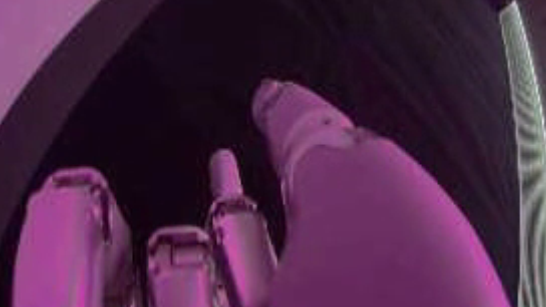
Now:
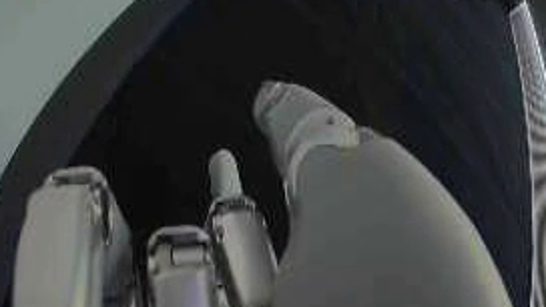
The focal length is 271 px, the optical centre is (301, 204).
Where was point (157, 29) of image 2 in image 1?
[132, 25]
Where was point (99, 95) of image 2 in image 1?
[71, 93]
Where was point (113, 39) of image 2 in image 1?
[84, 36]
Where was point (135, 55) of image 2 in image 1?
[109, 52]
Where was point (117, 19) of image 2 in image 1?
[87, 15]
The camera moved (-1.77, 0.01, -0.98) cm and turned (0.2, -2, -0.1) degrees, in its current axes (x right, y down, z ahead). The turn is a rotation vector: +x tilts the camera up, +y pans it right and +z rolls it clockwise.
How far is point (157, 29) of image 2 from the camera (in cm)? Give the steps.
In image 1: (132, 25)
Lens distortion: too large to triangulate
Depth by eye ≈ 27.9 cm
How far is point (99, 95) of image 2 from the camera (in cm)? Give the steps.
In image 1: (71, 93)
Lens distortion: too large to triangulate
Depth by eye ≈ 23.2 cm
